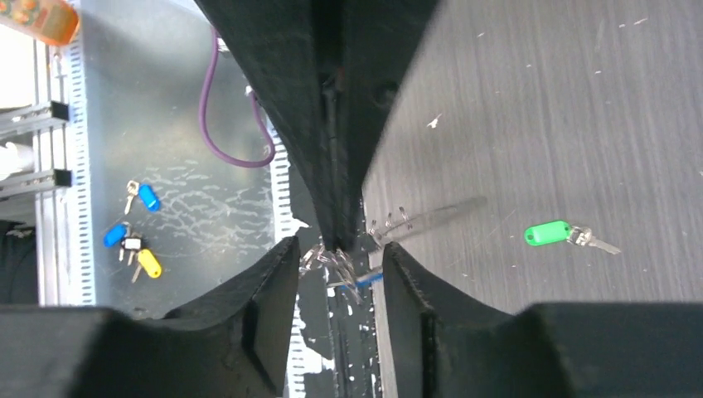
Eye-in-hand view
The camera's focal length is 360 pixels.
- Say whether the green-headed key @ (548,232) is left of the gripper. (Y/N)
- N
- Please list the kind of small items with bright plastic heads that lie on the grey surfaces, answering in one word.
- Keys
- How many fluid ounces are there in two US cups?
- There are 16 US fluid ounces in two US cups.
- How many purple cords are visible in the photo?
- One
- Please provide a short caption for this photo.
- Robot gripper above scattered colourful keys
